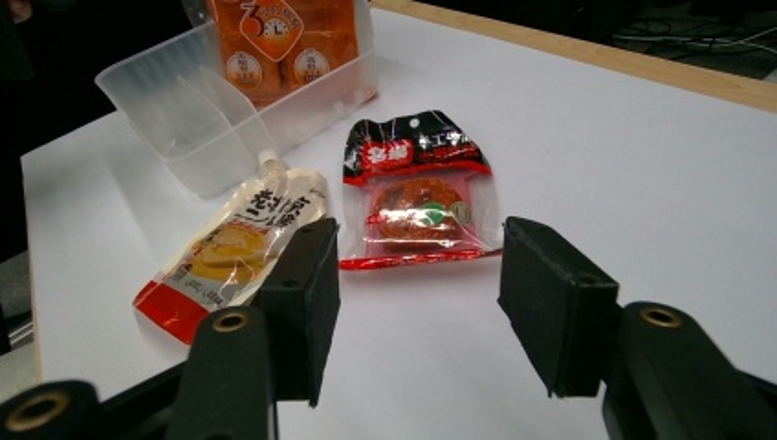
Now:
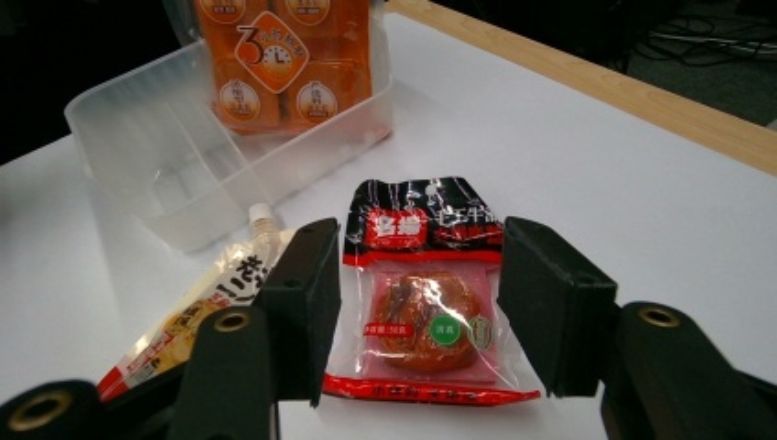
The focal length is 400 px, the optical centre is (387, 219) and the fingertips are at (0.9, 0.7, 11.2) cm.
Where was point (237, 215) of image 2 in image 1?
[247, 164]
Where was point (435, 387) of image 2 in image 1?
[427, 256]
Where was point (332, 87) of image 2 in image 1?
[325, 53]
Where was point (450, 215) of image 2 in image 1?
[432, 142]
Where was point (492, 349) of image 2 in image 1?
[472, 225]
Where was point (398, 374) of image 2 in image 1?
[397, 250]
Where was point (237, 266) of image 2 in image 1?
[251, 199]
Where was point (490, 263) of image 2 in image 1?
[468, 169]
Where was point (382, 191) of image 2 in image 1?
[372, 128]
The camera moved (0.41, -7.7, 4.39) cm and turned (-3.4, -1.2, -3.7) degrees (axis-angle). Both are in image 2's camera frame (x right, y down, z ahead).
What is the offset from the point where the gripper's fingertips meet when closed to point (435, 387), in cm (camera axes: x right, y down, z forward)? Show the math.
Same point in image 1: (427, 256)
Lens distortion: small
Corrected for the turn = (427, 256) rotated by (3.4, 1.2, 3.7) degrees = (434, 235)
Shift in y = 235 − 387 = -152 px
Pixels from centre = 235 − 219 = 16 px
Depth = (focal length × move down − pixels from centre × move ahead) / shift = (400 × (-7.7) − 16 × 4.39) / (-152) = (-3080 − 70.24) / (-152) = -3150.24 / (-152) = 20.7 cm
Right of the camera = (x − centre x) × depth / focal length = (435 − 387) × 20.7 / 400 = 2.5 cm
Down from the camera = (y − centre y) × depth / focal length = (387 − 219) × 20.7 / 400 = 8.7 cm
From the fingertips = (right, down, depth) − fingertips = (2.5, 8.7, 20.7) − (0.9, 0.7, 11.2) = (1.6, 8.0, 9.5) cm
Would the fingertips close on that exact spot? no
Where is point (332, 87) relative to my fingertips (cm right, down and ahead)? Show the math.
Same point in image 1: (325, 53)
Lens distortion: small
Corrected for the turn = (325, 53) rotated by (3.4, 1.2, 3.7) degrees = (344, 21)
Shift in y = 21 − 87 = -66 px
Pixels from centre = 21 − 219 = -198 px
Depth = (focal length × move down − pixels from centre × move ahead) / shift = (400 × (-7.7) − (-198) × 4.39) / (-66) = (-3080 − (-869.22)) / (-66) = -2210.78 / (-66) = 33.5 cm
Right of the camera = (x − centre x) × depth / focal length = (332 − 387) × 33.5 / 400 = -4.6 cm
Down from the camera = (y − centre y) × depth / focal length = (87 − 219) × 33.5 / 400 = -11.1 cm
From the fingertips = (right, down, depth) − fingertips = (-4.6, -11.1, 33.5) − (0.9, 0.7, 11.2) = (-5.5, -11.8, 22.3) cm
Would the fingertips close on that exact spot? no
